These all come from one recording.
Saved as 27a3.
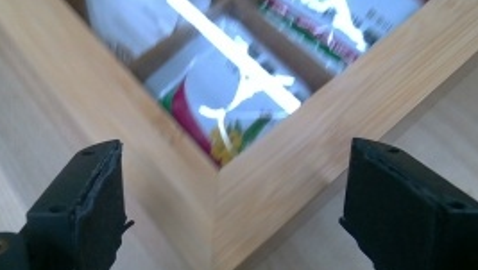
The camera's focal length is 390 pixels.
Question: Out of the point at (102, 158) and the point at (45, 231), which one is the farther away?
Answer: the point at (102, 158)

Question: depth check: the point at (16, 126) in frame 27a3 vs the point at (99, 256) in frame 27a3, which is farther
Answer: the point at (16, 126) in frame 27a3

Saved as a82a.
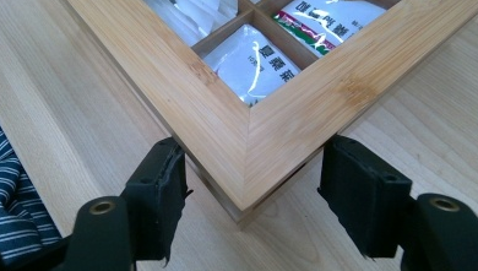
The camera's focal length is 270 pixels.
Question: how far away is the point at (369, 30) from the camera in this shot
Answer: 10.4 cm

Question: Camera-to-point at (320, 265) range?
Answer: 16.6 cm

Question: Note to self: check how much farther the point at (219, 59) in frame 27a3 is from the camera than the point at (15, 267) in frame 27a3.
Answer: 9.5 cm

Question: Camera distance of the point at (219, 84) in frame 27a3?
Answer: 14.8 cm

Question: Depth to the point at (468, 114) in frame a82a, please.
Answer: 20.1 cm

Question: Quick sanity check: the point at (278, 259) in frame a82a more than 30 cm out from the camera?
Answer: no

